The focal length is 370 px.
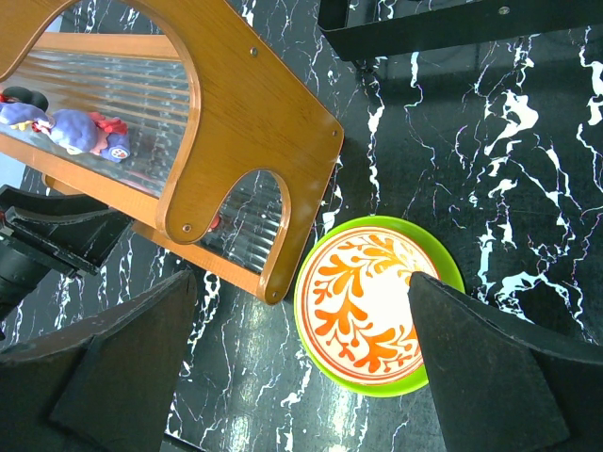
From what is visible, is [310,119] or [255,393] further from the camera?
[255,393]

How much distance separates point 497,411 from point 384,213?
0.885 feet

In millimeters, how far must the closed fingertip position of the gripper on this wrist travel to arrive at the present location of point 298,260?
224

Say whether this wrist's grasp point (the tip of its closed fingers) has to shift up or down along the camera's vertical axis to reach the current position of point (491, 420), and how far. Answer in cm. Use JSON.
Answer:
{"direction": "down", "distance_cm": 2.4}

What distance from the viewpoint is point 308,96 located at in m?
0.31

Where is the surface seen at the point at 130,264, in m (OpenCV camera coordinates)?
(-0.241, 0.047, 0.506)

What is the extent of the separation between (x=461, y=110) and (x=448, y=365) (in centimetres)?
28.0

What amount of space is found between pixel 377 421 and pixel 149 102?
1.071 ft

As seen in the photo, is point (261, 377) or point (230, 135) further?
point (261, 377)

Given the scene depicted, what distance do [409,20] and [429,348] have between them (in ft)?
0.89

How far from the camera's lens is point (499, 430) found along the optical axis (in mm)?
79

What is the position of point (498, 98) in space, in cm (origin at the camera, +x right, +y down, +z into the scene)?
(16.5, -11.2, 31.1)

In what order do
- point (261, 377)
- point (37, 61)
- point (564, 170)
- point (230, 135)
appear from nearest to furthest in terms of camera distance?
point (230, 135)
point (564, 170)
point (261, 377)
point (37, 61)

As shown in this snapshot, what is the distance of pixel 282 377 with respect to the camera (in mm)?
362

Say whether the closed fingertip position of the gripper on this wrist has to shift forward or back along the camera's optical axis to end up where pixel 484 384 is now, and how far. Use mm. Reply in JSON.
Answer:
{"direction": "back", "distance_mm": 64}

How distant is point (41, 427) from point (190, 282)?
0.08m

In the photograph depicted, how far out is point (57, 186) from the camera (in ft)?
1.95

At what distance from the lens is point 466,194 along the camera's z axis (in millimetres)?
310

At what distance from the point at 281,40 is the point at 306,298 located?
1.054ft

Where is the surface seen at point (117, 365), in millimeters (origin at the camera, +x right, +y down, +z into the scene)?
(-44, 32, 86)

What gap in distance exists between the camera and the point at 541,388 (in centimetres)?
6.5

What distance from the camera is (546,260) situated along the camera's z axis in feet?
0.90

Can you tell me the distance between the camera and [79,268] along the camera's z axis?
38.8 cm

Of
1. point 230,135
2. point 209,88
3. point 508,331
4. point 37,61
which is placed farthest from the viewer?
point 37,61

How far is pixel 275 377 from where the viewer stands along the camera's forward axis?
1.198ft

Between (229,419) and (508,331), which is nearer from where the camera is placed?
(508,331)

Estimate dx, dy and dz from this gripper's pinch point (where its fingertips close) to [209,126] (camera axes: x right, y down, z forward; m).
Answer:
(-0.059, -0.085, 0.085)
